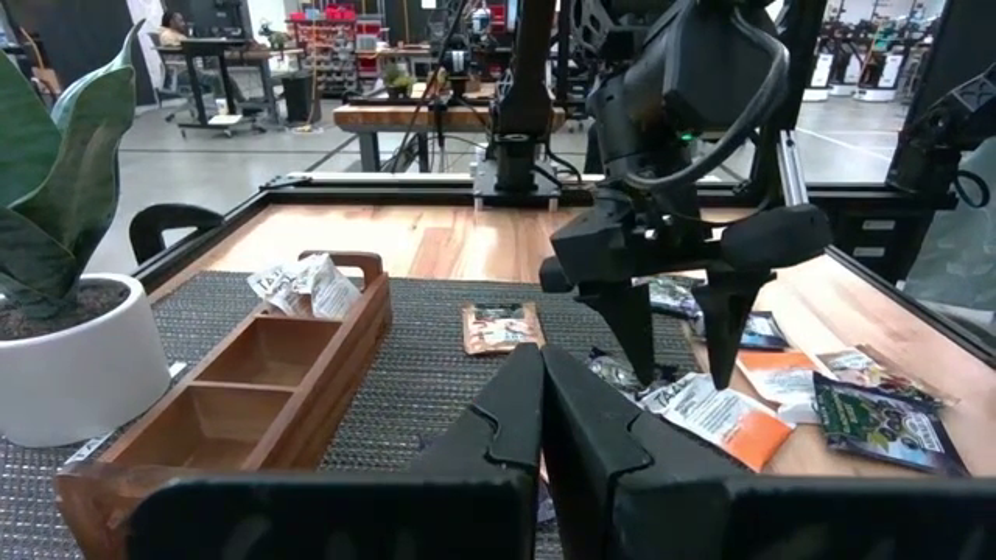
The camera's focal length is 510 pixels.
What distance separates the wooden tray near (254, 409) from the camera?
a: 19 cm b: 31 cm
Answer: b
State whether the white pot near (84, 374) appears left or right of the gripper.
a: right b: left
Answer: b
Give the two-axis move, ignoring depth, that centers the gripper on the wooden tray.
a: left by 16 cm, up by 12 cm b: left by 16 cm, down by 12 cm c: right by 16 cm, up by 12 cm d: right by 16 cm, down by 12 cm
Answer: b
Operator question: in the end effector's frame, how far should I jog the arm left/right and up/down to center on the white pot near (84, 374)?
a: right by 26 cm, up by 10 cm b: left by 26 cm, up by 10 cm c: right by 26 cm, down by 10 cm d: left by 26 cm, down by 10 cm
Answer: d
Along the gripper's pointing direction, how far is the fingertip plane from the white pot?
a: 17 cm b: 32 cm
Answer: a
